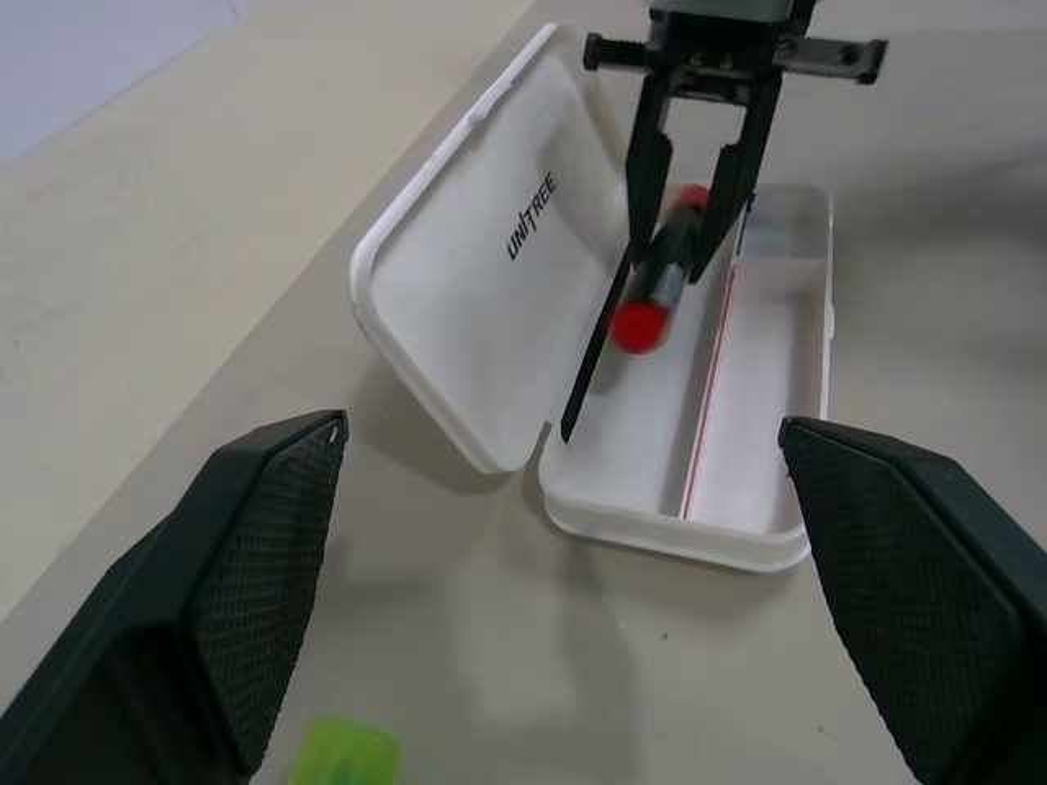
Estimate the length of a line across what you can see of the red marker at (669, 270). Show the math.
Physical span ≈ 1.6 cm
Edge pixels: (643, 261), (686, 277)
Apparent span = √((686 − 643)² + (277 − 261)²) = 46 px
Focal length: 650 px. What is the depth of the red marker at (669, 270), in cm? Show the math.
Distance = focal length × physical span / apparent span = 650 × 1.6 / 46 = 22.6 cm
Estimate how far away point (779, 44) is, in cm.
20.2
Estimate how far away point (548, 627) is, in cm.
19.0
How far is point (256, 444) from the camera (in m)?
0.081
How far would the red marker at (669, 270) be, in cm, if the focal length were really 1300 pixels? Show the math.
Distance = focal length × physical span / apparent span = 1300 × 1.6 / 46 = 45.2 cm
